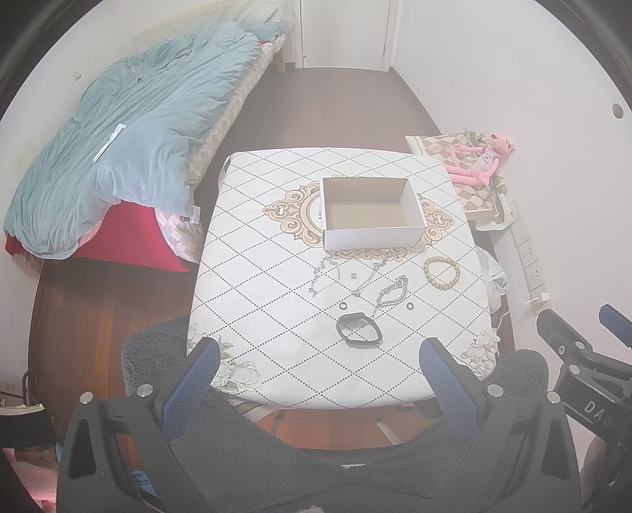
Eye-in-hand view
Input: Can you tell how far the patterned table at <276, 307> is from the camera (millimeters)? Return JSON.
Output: {"result_mm": 405}
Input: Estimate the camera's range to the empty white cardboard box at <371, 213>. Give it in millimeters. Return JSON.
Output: {"result_mm": 482}
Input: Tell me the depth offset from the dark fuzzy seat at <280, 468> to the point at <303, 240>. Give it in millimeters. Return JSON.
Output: {"result_mm": 204}
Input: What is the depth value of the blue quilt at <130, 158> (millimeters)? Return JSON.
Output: {"result_mm": 385}
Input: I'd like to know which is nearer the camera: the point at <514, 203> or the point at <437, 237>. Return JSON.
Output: {"result": "point at <437, 237>"}
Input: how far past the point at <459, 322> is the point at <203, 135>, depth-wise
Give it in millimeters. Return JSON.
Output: {"result_mm": 188}
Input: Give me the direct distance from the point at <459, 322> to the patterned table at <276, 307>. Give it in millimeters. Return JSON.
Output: {"result_mm": 335}
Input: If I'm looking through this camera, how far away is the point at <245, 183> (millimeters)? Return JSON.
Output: {"result_mm": 523}
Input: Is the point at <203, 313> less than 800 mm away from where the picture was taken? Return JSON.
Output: {"result": true}
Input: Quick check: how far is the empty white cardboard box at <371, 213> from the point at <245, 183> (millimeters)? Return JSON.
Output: {"result_mm": 293}
